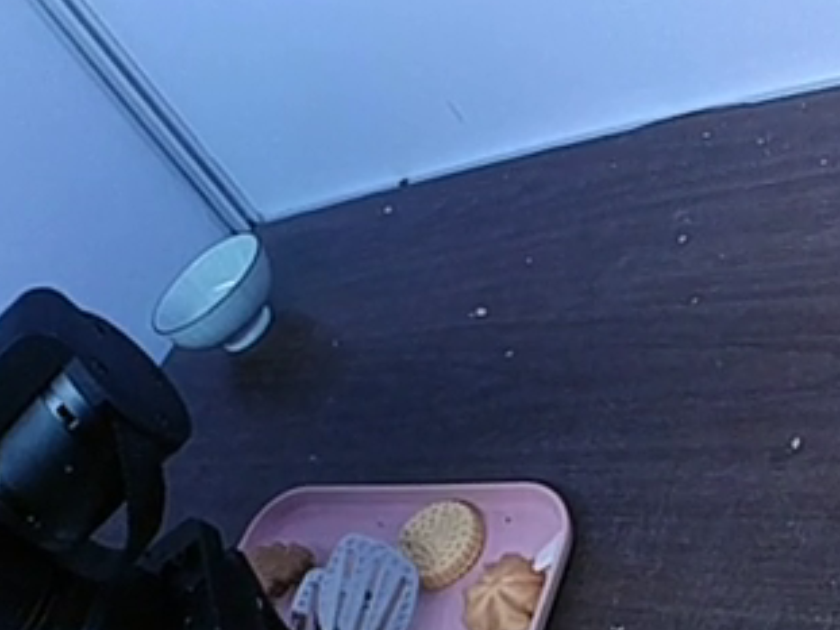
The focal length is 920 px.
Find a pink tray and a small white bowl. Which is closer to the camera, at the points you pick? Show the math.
Pink tray: at (525, 512), depth ≈ 44.2 cm
Small white bowl: at (225, 304), depth ≈ 67.8 cm
Comparison: 44.2 < 67.8
Closer: pink tray
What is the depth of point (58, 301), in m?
0.270
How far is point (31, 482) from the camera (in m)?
0.253
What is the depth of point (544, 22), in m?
0.641
